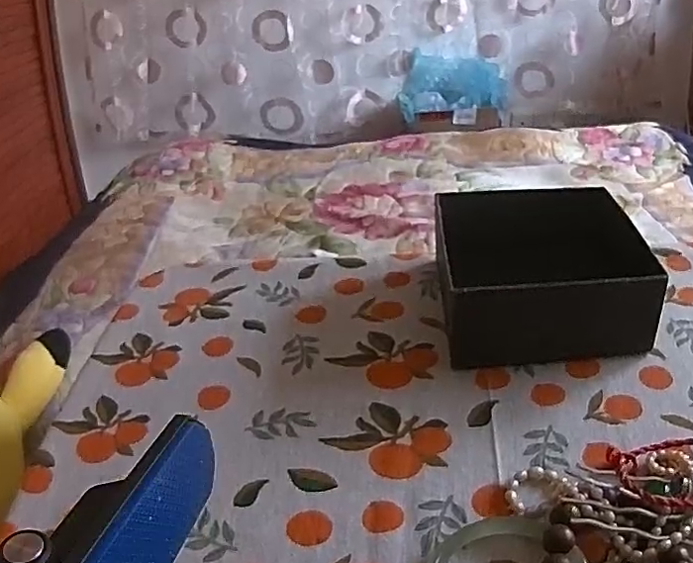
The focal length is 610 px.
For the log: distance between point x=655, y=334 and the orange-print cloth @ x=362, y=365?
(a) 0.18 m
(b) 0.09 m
(a)
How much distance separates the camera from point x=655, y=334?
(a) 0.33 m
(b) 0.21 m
(a)
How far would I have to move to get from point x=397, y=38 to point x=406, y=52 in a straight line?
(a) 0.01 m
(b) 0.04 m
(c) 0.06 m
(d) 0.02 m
(c)
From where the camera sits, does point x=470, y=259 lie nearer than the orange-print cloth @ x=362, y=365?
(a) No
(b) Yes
(a)
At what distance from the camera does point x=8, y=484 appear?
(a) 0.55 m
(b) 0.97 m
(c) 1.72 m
(a)
